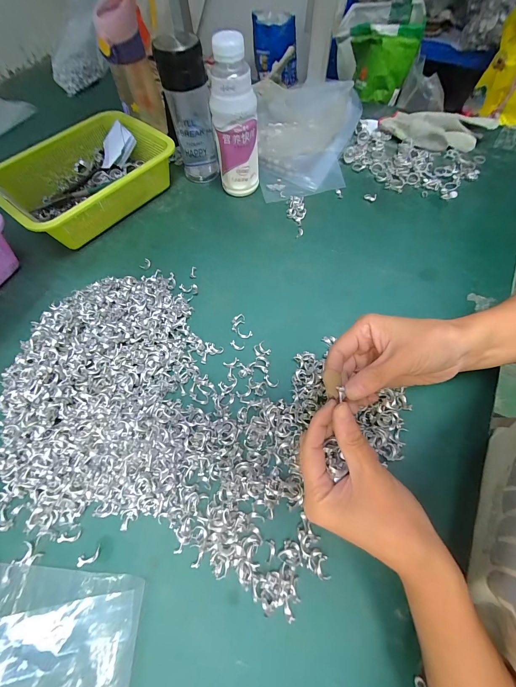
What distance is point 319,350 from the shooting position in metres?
0.36

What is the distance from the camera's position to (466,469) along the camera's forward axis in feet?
0.94

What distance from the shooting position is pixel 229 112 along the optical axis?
38.3 cm

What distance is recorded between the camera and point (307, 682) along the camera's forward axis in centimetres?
23.0

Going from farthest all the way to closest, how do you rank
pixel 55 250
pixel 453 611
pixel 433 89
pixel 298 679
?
pixel 433 89 > pixel 55 250 > pixel 298 679 > pixel 453 611

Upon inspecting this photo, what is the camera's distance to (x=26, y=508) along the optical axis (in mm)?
286

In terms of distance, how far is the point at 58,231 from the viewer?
423 millimetres

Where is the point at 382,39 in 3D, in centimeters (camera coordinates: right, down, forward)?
(47.7, -116.8, 106.3)

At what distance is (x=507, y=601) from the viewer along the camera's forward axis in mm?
170

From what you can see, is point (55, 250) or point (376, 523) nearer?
point (376, 523)

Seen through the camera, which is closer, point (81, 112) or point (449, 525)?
point (449, 525)

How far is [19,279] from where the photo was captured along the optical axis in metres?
0.43

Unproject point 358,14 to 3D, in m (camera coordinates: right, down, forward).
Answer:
(0.425, -1.396, 1.173)

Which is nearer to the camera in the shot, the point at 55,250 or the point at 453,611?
the point at 453,611

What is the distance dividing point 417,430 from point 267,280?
27.9cm

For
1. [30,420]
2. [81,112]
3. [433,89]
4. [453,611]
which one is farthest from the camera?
[433,89]

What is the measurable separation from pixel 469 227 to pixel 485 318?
31.0 cm

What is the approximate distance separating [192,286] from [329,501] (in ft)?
1.08

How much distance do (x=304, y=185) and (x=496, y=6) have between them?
1341mm

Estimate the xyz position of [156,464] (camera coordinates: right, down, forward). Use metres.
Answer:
(-0.105, 0.126, 0.289)

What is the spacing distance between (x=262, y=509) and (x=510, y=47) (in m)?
1.68

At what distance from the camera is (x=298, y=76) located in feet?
5.63

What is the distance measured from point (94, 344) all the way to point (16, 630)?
0.24 m
